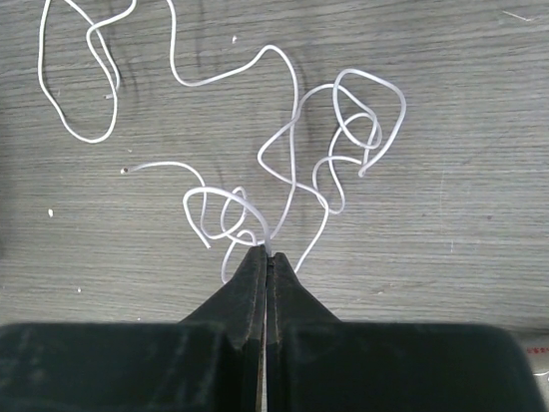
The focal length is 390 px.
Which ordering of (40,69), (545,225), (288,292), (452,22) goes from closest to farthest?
(288,292), (452,22), (545,225), (40,69)

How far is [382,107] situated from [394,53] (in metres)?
0.026

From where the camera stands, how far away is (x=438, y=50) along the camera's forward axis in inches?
7.18

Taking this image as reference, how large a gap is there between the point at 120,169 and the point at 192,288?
0.091 metres

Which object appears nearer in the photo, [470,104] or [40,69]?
[470,104]

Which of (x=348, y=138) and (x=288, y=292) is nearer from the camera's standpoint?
(x=288, y=292)

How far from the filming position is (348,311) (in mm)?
245

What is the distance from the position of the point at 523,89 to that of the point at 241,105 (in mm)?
137

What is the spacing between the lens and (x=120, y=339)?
0.110ft

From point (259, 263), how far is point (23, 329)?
3.64 inches

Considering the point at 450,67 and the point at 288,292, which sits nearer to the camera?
the point at 288,292

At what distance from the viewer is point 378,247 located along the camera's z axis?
22.5cm

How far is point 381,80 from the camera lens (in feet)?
0.631

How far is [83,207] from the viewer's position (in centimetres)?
25.8

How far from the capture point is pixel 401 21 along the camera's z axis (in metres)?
0.181

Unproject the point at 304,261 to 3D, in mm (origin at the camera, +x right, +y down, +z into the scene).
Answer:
(19, 34, 238)

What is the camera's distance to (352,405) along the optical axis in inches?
1.19

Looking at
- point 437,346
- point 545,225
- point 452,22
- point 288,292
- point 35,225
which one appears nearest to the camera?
point 437,346

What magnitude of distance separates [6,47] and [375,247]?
0.245 metres

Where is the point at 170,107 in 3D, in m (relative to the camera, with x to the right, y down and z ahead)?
(-0.059, -0.056, 0.220)

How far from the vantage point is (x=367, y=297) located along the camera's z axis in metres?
0.238

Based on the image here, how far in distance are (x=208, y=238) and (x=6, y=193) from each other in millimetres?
148

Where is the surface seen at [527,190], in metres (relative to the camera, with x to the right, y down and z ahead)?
(0.128, -0.008, 0.197)
